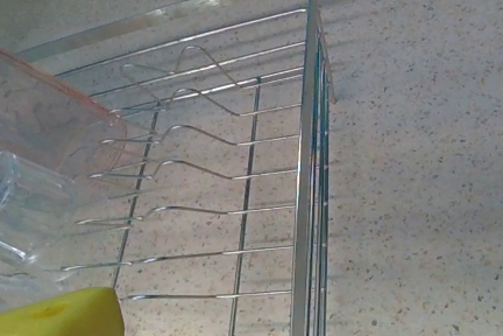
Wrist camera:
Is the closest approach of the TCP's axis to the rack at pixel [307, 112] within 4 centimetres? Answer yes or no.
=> Yes
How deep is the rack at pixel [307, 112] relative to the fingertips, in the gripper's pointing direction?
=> 17 centimetres or so.
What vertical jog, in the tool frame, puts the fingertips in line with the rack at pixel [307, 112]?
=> It's 3 centimetres down.
